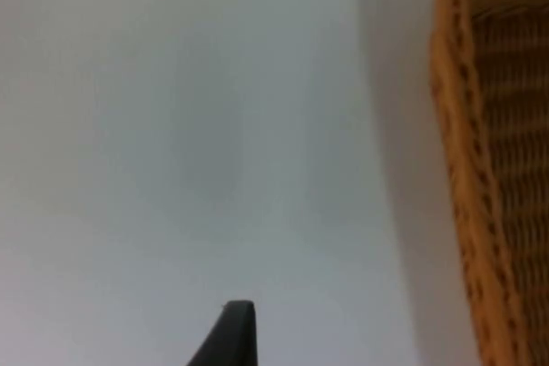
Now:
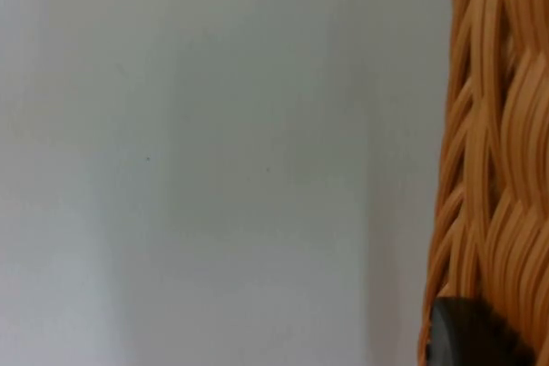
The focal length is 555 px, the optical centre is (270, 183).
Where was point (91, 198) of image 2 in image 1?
[277, 279]
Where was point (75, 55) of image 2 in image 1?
[269, 196]
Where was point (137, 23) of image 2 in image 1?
[302, 174]
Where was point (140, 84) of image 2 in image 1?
[304, 209]
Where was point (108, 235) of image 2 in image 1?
[287, 303]
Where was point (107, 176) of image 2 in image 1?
[286, 266]
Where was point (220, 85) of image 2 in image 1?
[351, 207]
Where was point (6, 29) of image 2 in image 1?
[234, 185]
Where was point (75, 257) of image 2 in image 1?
[268, 316]
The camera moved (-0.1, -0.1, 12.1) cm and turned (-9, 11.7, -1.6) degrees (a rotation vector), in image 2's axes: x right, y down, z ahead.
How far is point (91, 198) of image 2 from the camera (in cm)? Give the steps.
Same point in image 1: (277, 279)
Lens distortion: small
Corrected for the turn = (277, 279) rotated by (9, -11.7, 1.6) degrees = (161, 190)
Parallax in x = 161 - 91 = 70 px
Pixels from centre = 161 - 270 = -109 px
Depth = (focal length × move right - pixels from centre × move ahead) / parallax = (555 × (-0.1) - (-109) × 12.1) / 70 = (-55.5 - (-1318.9)) / 70 = 1263.4 / 70 = 18.0 cm
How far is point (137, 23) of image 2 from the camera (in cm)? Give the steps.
Same point in image 1: (302, 174)
Lens distortion: small
Corrected for the turn = (302, 174) rotated by (9, -11.7, 1.6) degrees = (189, 84)
Parallax in y = 84 - 23 = 61 px
Pixels from centre = 84 - 183 = -99 px
Depth = (focal length × move down - pixels from centre × move ahead) / parallax = (555 × (-0.1) - (-99) × 12.1) / 61 = (-55.5 - (-1197.9)) / 61 = 1142.4 / 61 = 18.7 cm
